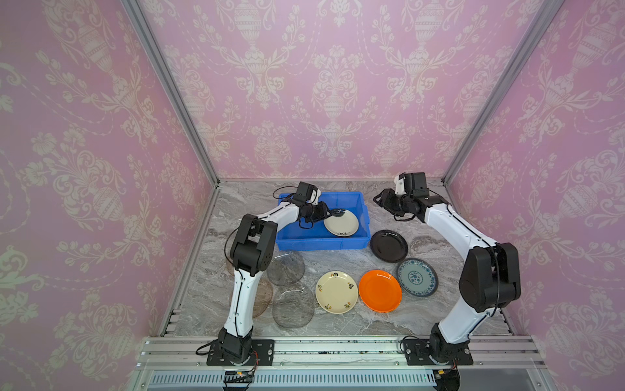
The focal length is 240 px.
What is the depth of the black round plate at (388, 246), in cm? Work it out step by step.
Edges: (377, 257), (400, 234)
True size ≈ 13.8 cm
Size in pixels = √((400 − 377)² + (257 − 234)²) = 33 px
Depth = focal length × true size / size in pixels = 240 × 13.8 / 33 = 100.4 cm
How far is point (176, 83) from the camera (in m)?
0.902
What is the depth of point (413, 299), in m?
0.862
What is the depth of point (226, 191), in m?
1.208
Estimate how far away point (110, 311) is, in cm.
65.2
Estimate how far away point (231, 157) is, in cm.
117.8
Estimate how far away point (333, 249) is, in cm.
98.7
